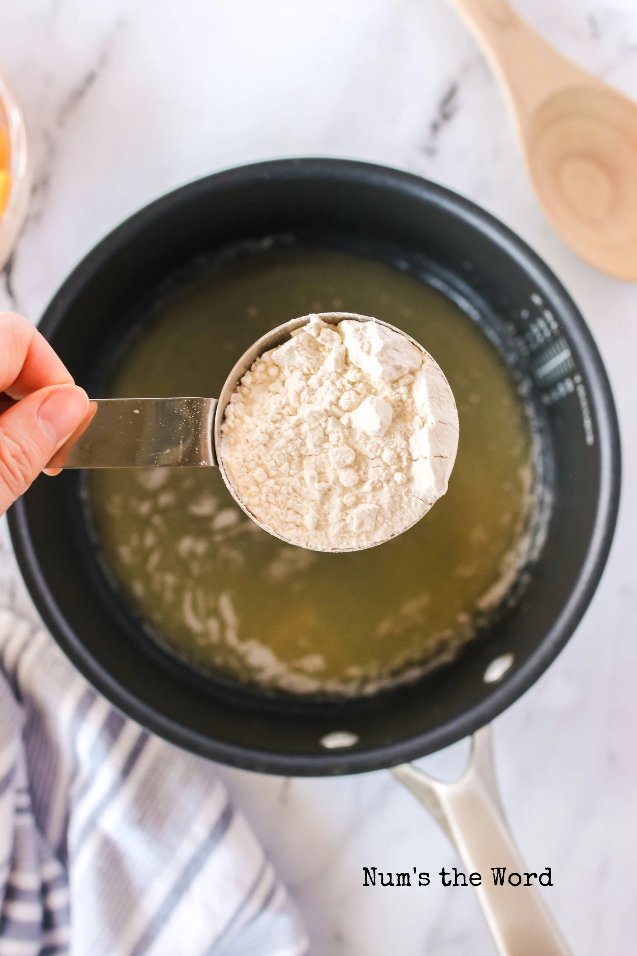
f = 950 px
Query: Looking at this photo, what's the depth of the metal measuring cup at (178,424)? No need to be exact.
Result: 29 centimetres or so.
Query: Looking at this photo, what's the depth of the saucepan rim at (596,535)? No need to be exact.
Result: 32 centimetres or so.
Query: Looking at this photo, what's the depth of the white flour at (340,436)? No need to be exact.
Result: 27 centimetres or so.
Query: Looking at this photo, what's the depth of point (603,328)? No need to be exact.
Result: 37 centimetres or so.
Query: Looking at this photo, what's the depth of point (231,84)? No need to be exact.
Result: 36 centimetres or so.
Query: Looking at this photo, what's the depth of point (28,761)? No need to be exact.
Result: 35 centimetres or so.
